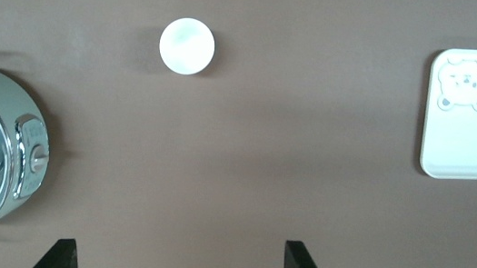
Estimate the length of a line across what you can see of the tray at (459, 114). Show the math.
Real size ≈ 22.3 cm
Edges: (455, 49), (455, 178)
Size in the image = 178 − 49 = 129 px
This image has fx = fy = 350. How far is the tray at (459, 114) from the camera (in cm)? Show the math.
Depth = focal length × real size / size in the image = 350 × 22.3 / 129 = 60.5 cm
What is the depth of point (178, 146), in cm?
59.6
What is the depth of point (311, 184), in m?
0.614
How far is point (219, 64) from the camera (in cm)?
58.1
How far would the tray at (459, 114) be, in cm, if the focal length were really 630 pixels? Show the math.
Depth = focal length × real size / size in the image = 630 × 22.3 / 129 = 108.9 cm
